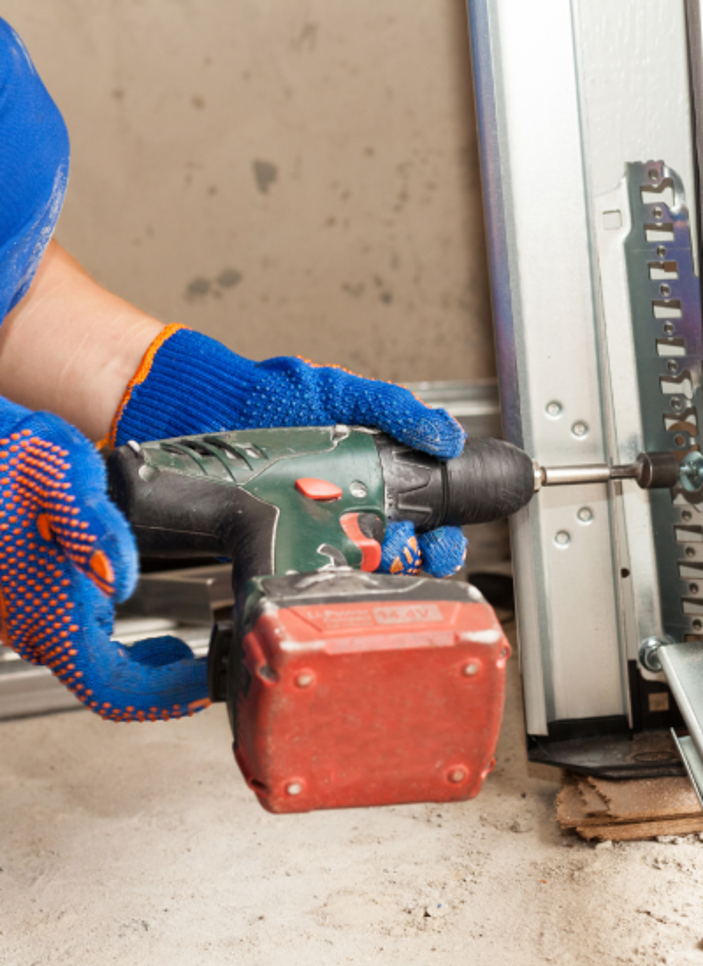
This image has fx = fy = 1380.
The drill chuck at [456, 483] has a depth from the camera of 678 mm.
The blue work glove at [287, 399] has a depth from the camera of 694 mm.
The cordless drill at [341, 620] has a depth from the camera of 522 mm.
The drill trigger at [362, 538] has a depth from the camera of 631 mm.
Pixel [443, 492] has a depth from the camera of 678 mm.
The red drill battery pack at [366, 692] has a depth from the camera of 519 mm.
